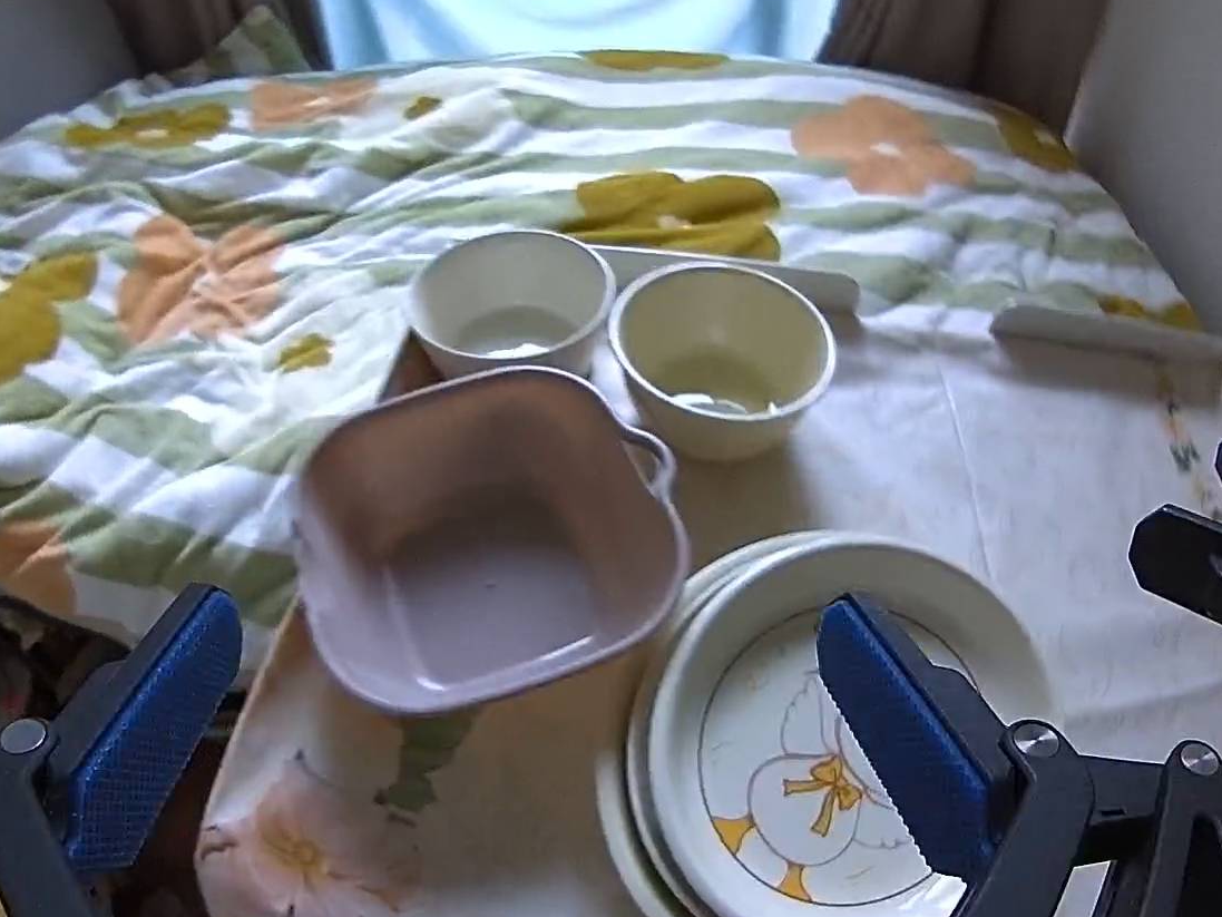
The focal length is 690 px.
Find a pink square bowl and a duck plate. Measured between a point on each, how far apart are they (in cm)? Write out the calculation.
Pink square bowl: at (488, 563), depth: about 31.5 cm
Duck plate: at (766, 786), depth: about 21.8 cm
Offset across the image: about 12.9 cm
Depth offset = 31.5 - 21.8 = 9.7 cm
Total distance = sqrt(offset across the image^2 + depth offset^2) = sqrt(12.9^2 + 9.7^2) = 16.1 cm
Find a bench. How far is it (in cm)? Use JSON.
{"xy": [978, 474], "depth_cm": 32.4}
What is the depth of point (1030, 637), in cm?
21.8
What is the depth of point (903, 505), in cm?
31.6
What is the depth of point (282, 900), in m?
0.208
